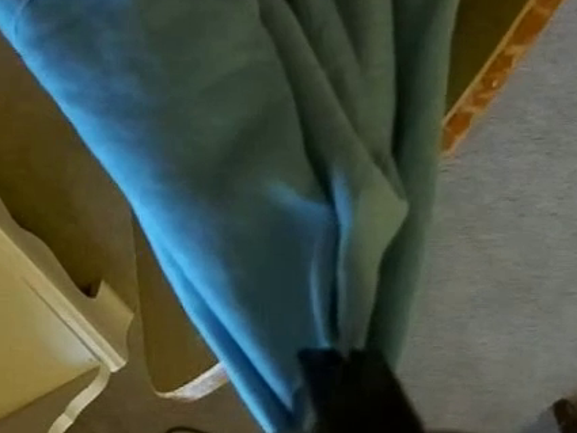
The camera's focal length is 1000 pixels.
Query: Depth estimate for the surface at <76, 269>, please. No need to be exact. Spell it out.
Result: One hundred twenty-eight centimetres
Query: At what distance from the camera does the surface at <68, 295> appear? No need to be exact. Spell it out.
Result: One hundred twenty centimetres
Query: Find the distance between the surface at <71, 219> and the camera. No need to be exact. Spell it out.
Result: One hundred twenty-five centimetres
